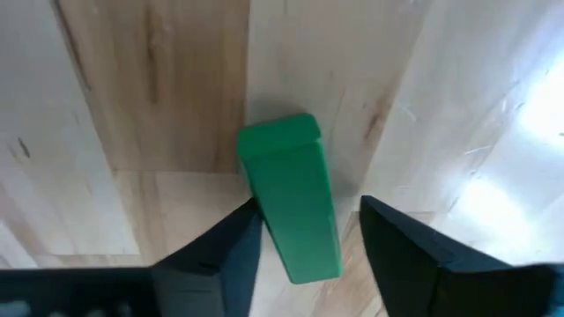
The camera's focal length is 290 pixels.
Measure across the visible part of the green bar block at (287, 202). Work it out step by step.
True size ≈ 2.2 cm
Opposite edges: (261, 209), (329, 193)
Size in the image = √((329 - 261)² + (209 - 193)²) = 70 px
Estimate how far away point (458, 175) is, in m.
0.111
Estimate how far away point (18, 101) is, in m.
0.076
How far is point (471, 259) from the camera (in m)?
0.060
